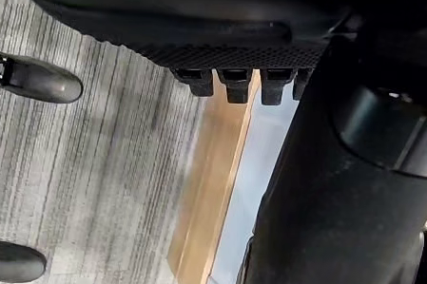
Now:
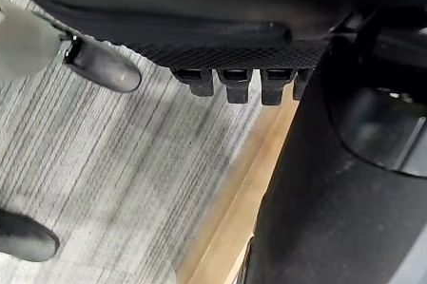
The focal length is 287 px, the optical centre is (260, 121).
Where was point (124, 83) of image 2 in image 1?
[65, 93]
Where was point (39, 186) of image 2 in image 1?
[10, 211]
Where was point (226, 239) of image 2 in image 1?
[205, 216]
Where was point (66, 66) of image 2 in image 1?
[3, 88]
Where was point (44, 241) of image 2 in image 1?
[30, 261]
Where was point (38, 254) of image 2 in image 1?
[28, 274]
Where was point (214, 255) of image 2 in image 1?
[197, 233]
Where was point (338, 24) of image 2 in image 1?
on the gripper
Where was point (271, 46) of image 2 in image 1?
on the gripper
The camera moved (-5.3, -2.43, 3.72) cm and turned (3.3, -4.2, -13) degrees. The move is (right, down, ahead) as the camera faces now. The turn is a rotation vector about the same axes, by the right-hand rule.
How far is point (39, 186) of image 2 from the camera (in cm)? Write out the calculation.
Match in image 1: (10, 211)
Lens distortion: small
Without the rotation = (10, 211) rotated by (-3.3, 4.2, 13) degrees = (27, 169)
Shift in y = 169 - 186 = -17 px
Pixels from centre = 169 - 121 = 48 px
Depth = (focal length * move down - pixels from centre * move ahead) / shift = (287 * (-2.43) - 48 * 3.72) / (-17) = (-697.41 - 178.56) / (-17) = -875.97 / (-17) = 51.5 cm
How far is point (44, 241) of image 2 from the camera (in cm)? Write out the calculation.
Match in image 1: (30, 261)
Lens distortion: small
Without the rotation = (30, 261) rotated by (-3.3, 4.2, 13) degrees = (32, 221)
Shift in y = 221 - 241 = -20 px
Pixels from centre = 221 - 121 = 100 px
Depth = (focal length * move down - pixels from centre * move ahead) / shift = (287 * (-2.43) - 100 * 3.72) / (-20) = (-697.41 - 372) / (-20) = -1069.41 / (-20) = 53.5 cm
